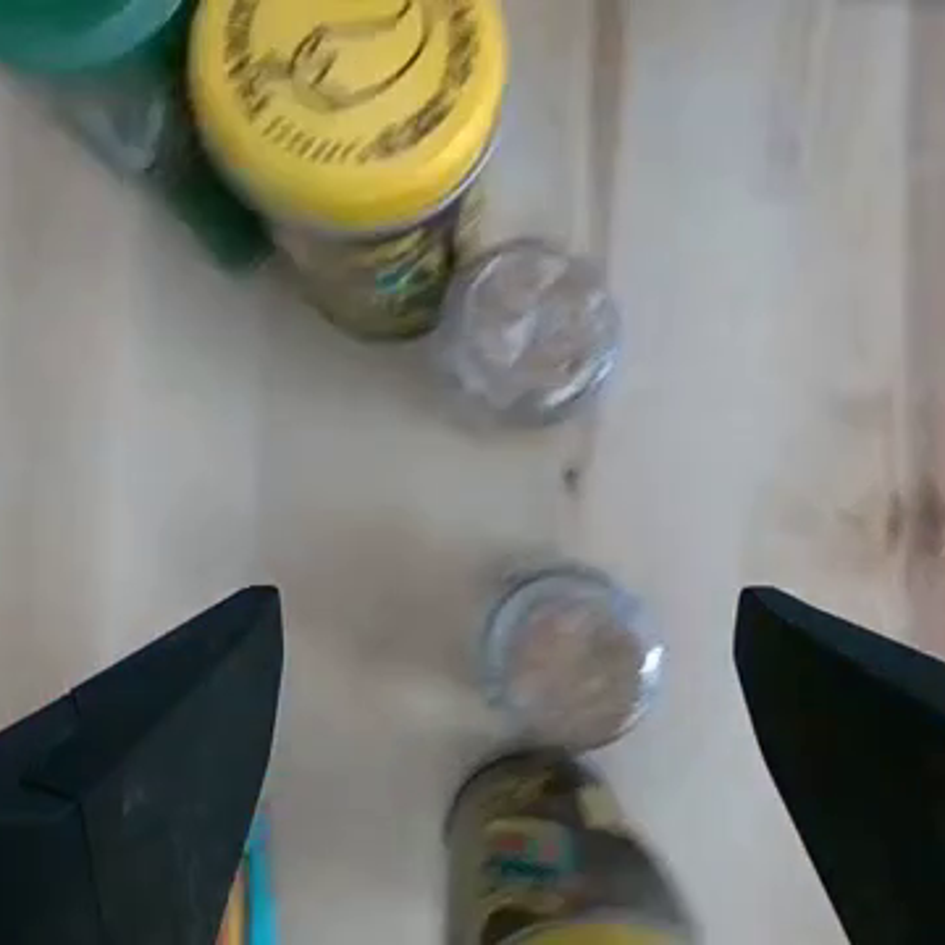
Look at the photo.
Homework: in the wrist camera image, how far above or below the gripper axis is the green-lidded jar at (93,51) in centimeters?
Answer: Up 7.2 cm
For alignment with the yellow-lidded jar at (345,87), what lateral step should the arm take in centimeters?
Answer: Left 2.4 cm
sideways offset the green-lidded jar at (93,51) vs gripper
Measure in centimeters.
Answer: Left 6.4 cm
